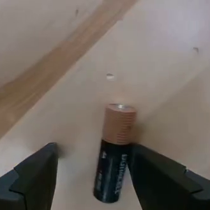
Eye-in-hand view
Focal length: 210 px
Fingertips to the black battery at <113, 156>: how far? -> 15 millimetres
